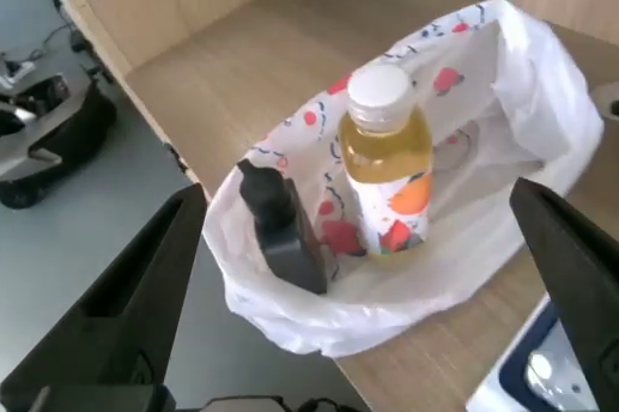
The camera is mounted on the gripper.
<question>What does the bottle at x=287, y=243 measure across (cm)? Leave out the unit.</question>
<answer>4.0</answer>
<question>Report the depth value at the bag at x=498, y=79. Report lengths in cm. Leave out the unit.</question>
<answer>35.1</answer>
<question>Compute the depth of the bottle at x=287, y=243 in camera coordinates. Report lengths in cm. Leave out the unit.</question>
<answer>28.2</answer>
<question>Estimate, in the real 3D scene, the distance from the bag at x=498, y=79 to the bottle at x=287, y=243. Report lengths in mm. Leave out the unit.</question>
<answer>242</answer>
